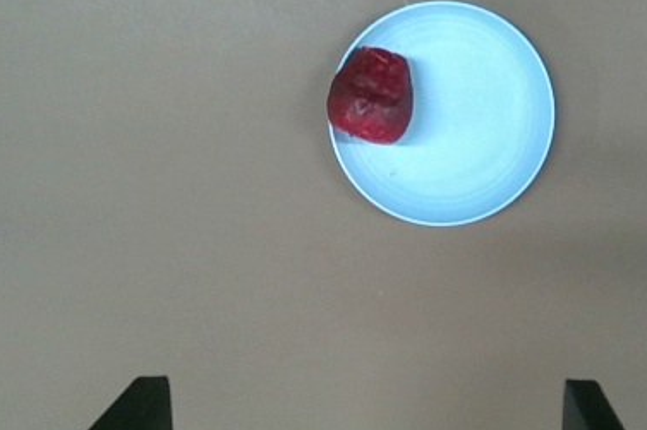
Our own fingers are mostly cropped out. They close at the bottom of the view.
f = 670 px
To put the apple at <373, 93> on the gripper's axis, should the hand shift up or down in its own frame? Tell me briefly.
It's up.
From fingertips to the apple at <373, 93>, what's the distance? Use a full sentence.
Measured at the fingertips, my distance to the apple at <373, 93> is 397 mm.
